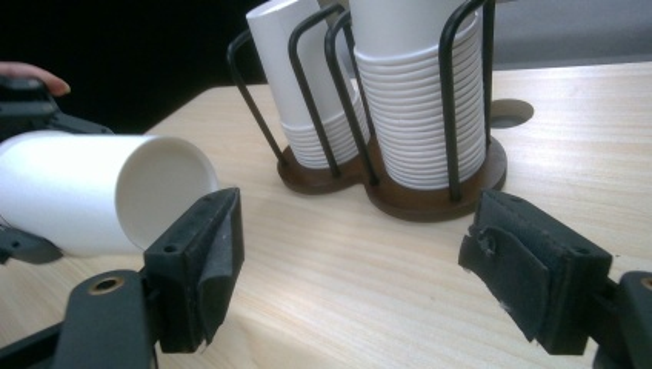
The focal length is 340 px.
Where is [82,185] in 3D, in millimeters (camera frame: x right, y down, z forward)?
(-101, 0, 138)

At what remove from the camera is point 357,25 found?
0.197 metres

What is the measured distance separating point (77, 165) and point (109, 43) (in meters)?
1.164

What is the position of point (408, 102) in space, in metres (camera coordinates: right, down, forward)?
(0.049, -0.049, 0.198)

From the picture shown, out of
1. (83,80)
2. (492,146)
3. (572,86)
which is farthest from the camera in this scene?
(83,80)

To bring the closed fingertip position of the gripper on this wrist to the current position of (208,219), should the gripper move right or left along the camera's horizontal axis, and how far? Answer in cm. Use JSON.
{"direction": "left", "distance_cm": 3.7}

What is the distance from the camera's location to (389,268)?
215 mm

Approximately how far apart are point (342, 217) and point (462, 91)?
0.410ft

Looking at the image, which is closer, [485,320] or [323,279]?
[485,320]

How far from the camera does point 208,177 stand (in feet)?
0.557

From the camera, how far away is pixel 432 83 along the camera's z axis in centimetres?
18.8

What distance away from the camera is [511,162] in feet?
0.827

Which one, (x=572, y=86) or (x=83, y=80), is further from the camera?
(x=83, y=80)

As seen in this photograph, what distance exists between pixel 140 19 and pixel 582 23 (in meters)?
2.102

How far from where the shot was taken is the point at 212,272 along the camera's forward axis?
74 millimetres

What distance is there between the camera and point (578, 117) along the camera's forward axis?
26.5cm

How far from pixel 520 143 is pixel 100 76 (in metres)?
1.209

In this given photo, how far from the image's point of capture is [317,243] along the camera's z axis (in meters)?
0.251

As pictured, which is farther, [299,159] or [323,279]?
[299,159]

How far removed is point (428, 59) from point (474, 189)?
0.096 m

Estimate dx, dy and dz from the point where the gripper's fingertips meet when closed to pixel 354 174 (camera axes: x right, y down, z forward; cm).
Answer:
(1.6, -1.5, 17.0)

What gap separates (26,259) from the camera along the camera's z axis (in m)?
0.166

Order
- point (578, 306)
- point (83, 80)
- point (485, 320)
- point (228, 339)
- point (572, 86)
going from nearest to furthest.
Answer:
point (578, 306), point (485, 320), point (228, 339), point (572, 86), point (83, 80)

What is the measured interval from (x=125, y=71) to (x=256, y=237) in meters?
1.100

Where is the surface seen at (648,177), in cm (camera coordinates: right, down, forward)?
(19.9, -0.4, 20.5)

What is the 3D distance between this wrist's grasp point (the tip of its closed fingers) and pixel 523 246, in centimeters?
5.2

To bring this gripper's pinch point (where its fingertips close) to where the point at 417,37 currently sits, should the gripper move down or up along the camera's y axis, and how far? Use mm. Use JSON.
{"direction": "up", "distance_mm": 84}
